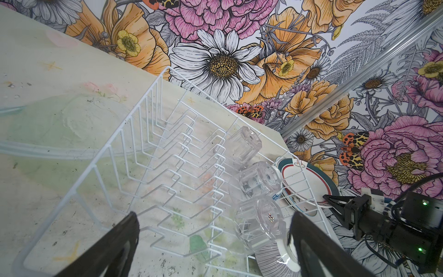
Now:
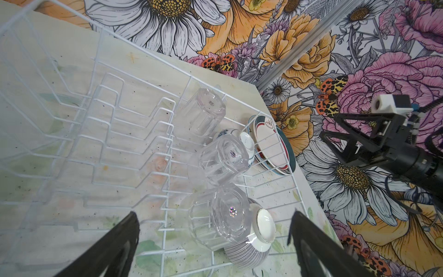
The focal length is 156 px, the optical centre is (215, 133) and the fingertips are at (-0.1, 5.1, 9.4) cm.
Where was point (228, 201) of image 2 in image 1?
[267, 208]
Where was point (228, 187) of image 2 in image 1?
[267, 199]
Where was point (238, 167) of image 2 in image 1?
[273, 187]
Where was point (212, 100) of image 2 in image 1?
[252, 136]
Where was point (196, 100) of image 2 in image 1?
[241, 134]
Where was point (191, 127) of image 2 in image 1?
[234, 153]
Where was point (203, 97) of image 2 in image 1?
[245, 132]
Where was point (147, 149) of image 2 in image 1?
[203, 164]
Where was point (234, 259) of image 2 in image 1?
[266, 273]
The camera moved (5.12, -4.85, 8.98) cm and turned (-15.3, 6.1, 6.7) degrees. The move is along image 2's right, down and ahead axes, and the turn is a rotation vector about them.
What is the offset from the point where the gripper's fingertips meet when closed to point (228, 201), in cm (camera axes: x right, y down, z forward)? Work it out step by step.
Match in image 1: (267, 208)
Lens distortion: small
Corrected for the turn = (267, 208) rotated by (15.3, -6.1, -6.7) degrees = (251, 155)
Shift in y = 155 − 201 = -46 px
Pixels from centre = 155 − 133 = 22 px
Depth = (focal length × move down − pixels from centre × move ahead) / shift = (156 × (-4.85) − 22 × 8.98) / (-46) = (-756.6 − 197.56) / (-46) = -954.16 / (-46) = 20.7 cm
Right of the camera ≈ 1.7 cm
Down from the camera ≈ 8.5 cm
From the fingertips = (right, down, depth) − fingertips = (1.7, 8.5, 20.7) − (-0.1, 5.1, 9.4) = (1.8, 3.4, 11.3) cm
Is that point where the fingertips would close? no
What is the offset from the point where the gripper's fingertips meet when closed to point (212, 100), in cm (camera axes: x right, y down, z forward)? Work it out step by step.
Match in image 1: (252, 136)
Lens distortion: small
Corrected for the turn = (252, 136) rotated by (15.3, -6.1, -6.7) degrees = (233, 90)
Shift in x = 233 − 212 = 21 px
Pixels from centre = 233 − 215 = 18 px
Depth = (focal length × move right − pixels from centre × move ahead) / shift = (156 × 5.12 − 18 × 8.98) / 21 = (798.72 − 161.64) / 21 = 637.08 / 21 = 30.3 cm
Right of the camera ≈ -0.6 cm
Down from the camera ≈ -5.9 cm
From the fingertips = (right, down, depth) − fingertips = (-0.6, -5.9, 30.3) − (-0.1, 5.1, 9.4) = (-0.5, -11.0, 20.9) cm
Is that point where the fingertips would close? no
